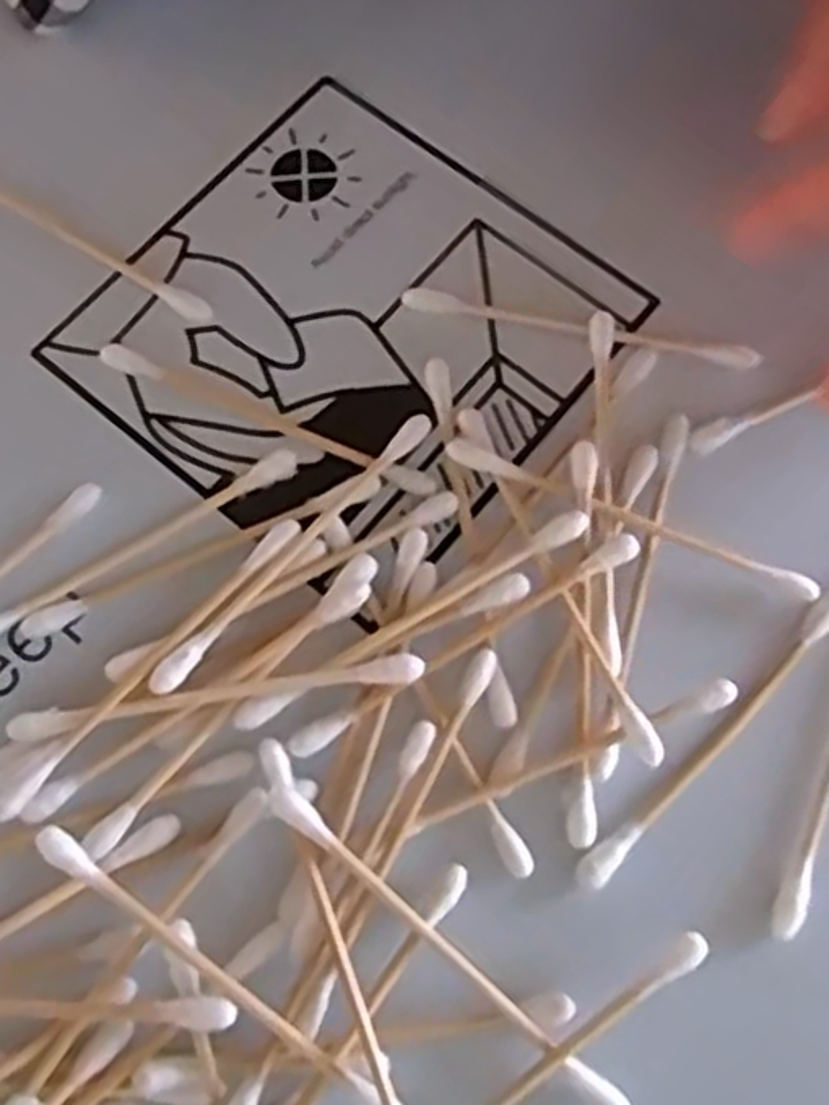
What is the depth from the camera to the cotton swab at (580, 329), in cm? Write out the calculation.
Opposite edges: (401, 296), (762, 361)
True size parallel to the image plane ≈ 7.5 cm
Apparent size = √((762 - 401)² + (361 - 296)²) = 367 px
Focal length ≈ 1070 px
Depth = focal length · true size / apparent size = 1070 · 7.5 / 367 = 21.9 cm
